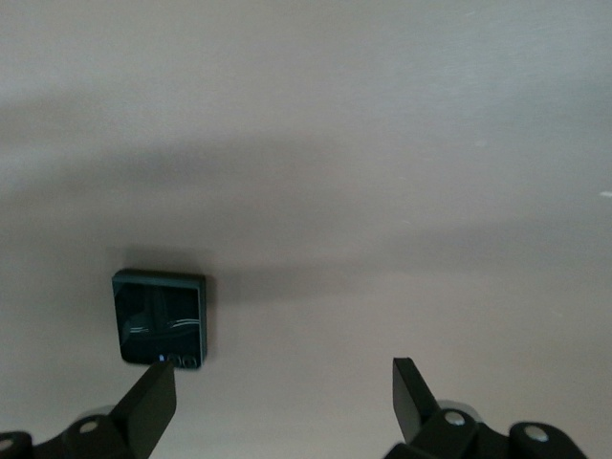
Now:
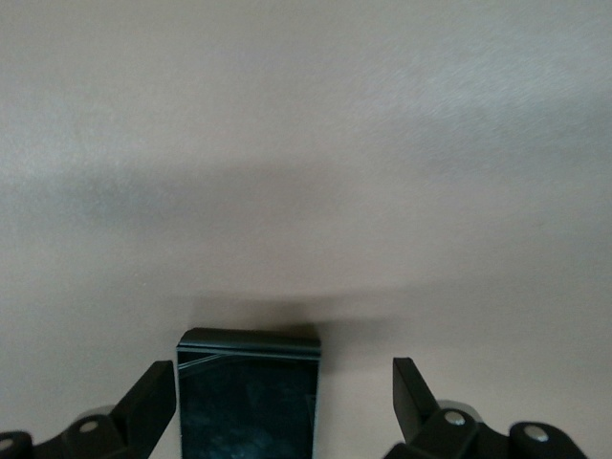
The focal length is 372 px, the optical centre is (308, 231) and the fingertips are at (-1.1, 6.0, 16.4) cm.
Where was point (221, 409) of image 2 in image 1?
[141, 317]
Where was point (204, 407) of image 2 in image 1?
[130, 317]
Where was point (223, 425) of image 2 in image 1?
[144, 329]
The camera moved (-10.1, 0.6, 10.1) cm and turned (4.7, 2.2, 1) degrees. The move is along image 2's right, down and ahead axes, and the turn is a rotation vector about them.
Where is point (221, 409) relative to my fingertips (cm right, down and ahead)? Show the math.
In image 1: (141, 317)
Lens distortion: small
With the camera's turn undone = (141, 317) rotated by (-4.7, -2.2, -1) degrees = (121, 355)
Shift in x = 121 − 221 = -100 px
Pixels from centre = 121 − 308 = -187 px
Depth = (focal length × move right − pixels from centre × move ahead) / shift = (372 × (-10.1) − (-187) × 10.1) / (-100) = (-3757.2 − (-1888.7)) / (-100) = -1868.5 / (-100) = 18.7 cm
Right of the camera ≈ -4.4 cm
Down from the camera ≈ 9.1 cm
From the fingertips = (right, down, depth) − fingertips = (-4.4, 9.1, 18.7) − (-1.1, 6.0, 16.4) = (-3.3, 3.1, 2.3) cm
Would the fingertips close on that exact spot? no
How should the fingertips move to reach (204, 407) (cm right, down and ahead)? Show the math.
In image 1: (130, 317)
Lens distortion: small
With the camera's turn undone = (130, 317) rotated by (-4.7, -2.2, -1) degrees = (110, 355)
Shift in x = 110 − 204 = -94 px
Pixels from centre = 110 − 308 = -198 px
Depth = (focal length × move right − pixels from centre × move ahead) / shift = (372 × (-10.1) − (-198) × 10.1) / (-94) = (-3757.2 − (-1999.8)) / (-94) = -1757.4 / (-94) = 18.7 cm
Right of the camera ≈ -5.3 cm
Down from the camera ≈ 9.0 cm
From the fingertips = (right, down, depth) − fingertips = (-5.3, 9.0, 18.7) − (-1.1, 6.0, 16.4) = (-4.2, 3.0, 2.3) cm
Would the fingertips close on that exact spot? no
